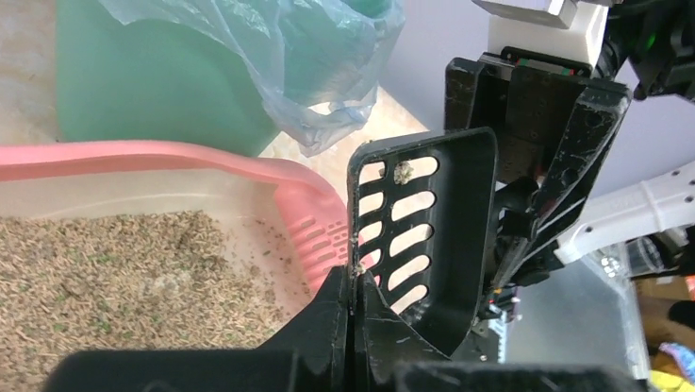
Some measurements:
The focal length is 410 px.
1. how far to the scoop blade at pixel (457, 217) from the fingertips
0.067 metres
